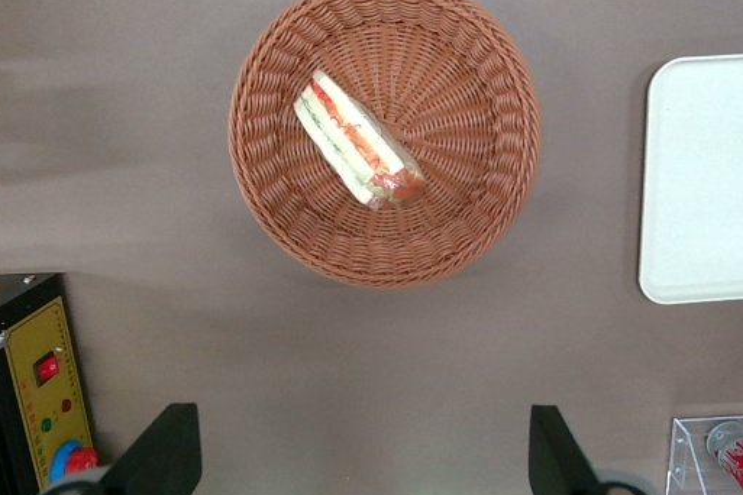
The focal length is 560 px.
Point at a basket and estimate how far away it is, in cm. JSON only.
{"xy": [409, 45], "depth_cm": 54.5}
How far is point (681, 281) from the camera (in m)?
0.629
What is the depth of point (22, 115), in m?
0.570
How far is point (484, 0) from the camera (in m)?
0.549
